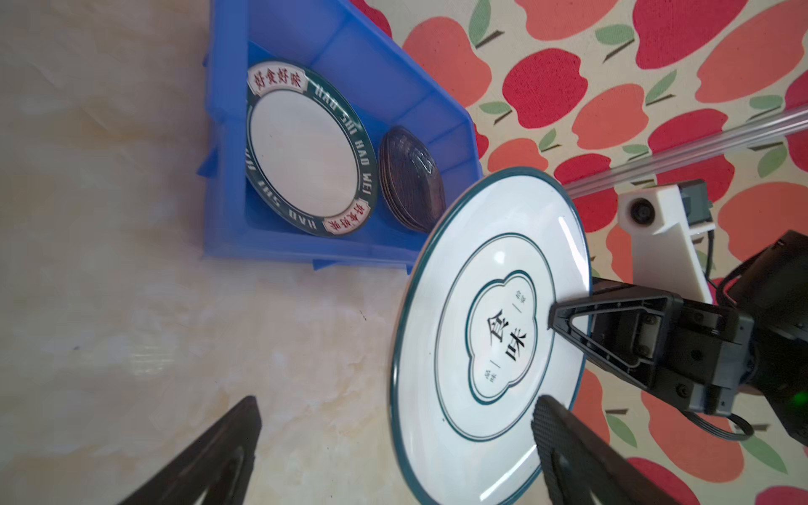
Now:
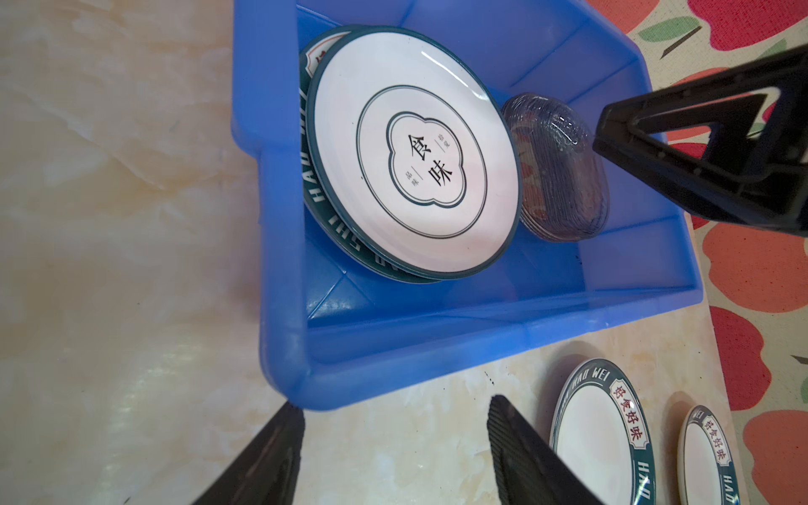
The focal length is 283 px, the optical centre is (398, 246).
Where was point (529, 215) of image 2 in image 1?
[396, 207]
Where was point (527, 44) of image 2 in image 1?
[400, 96]
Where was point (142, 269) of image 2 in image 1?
[98, 190]
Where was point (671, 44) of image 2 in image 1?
[497, 118]
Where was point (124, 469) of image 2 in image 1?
[75, 326]
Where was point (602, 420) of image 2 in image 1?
hidden
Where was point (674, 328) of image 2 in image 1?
hidden
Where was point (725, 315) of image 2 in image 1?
hidden
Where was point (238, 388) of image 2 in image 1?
[170, 287]
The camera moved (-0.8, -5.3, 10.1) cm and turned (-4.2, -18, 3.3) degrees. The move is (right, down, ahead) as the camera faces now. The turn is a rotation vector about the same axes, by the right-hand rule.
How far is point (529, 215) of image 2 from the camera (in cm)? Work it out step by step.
Match in image 1: (396, 207)
Lens distortion: small
Without the rotation = (396, 207) rotated by (4.2, 18, -3.3) degrees = (485, 181)
Parallax in x = 485 − 529 = -44 px
Pixels from centre = 485 − 398 = 87 px
Depth = (focal length × move right − pixels from centre × move ahead) ÷ parallax = (283 × (-0.8) − 87 × 10.1) ÷ (-44) = (-226.4 − 878.7) ÷ (-44) = -1105.1 ÷ (-44) = 25.1 cm
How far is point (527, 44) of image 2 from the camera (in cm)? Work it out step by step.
Match in image 1: (400, 96)
Lens distortion: small, but non-square pixels can throw off triangulation
Depth ≈ 25.9 cm
